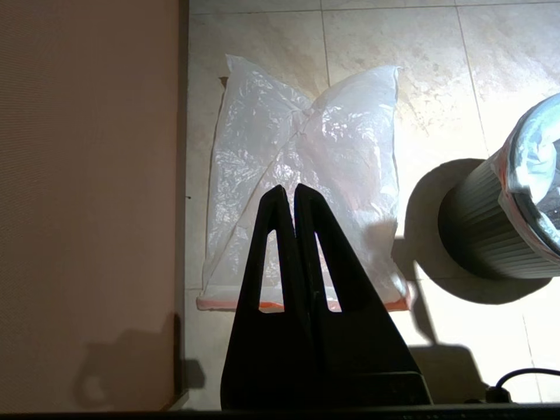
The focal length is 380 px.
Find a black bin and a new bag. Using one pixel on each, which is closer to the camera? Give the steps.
Black bin: pixel (479, 238), depth ~ 60.0 cm
New bag: pixel (303, 152), depth ~ 67.0 cm
Comparison: 60.0 < 67.0
Closer to the camera: black bin
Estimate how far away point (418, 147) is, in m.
0.81
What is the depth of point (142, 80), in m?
0.55
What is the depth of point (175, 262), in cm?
67.0
